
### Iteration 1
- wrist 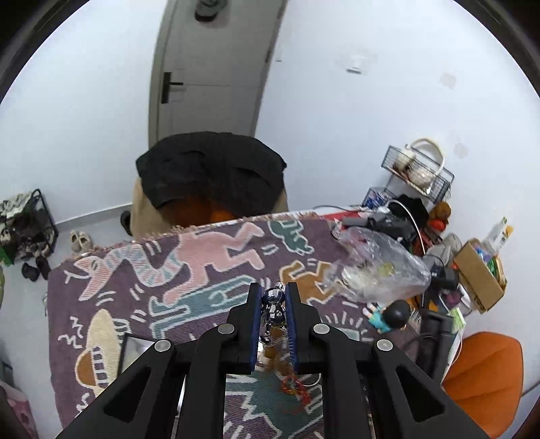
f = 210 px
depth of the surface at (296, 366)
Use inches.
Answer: About 2.6 inches from the camera.
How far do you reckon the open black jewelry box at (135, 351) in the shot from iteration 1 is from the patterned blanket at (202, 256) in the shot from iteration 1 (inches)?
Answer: Close to 9.9 inches.

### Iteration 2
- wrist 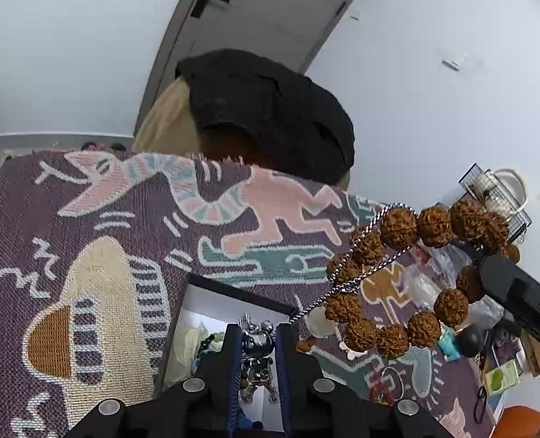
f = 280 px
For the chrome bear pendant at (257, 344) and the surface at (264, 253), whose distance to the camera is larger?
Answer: The surface at (264, 253), it's more distant.
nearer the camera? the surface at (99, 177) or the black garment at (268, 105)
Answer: It's the surface at (99, 177).
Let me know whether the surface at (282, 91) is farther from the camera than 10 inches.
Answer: Yes
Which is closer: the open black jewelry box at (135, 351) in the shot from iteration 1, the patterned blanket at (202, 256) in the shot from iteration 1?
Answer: The open black jewelry box sits closer.
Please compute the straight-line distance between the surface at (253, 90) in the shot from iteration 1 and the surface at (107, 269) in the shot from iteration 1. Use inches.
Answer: Estimated: 64.3 inches.
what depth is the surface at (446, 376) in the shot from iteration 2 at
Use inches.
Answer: Looks like 14.3 inches.
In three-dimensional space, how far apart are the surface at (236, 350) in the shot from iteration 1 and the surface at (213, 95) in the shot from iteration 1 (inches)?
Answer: About 65.5 inches apart.
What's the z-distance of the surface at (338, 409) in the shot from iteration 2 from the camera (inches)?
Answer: About 2.4 inches.
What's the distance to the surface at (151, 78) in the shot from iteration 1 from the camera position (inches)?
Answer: Close to 35.9 inches.
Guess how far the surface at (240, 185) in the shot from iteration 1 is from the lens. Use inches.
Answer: 24.6 inches, roughly.
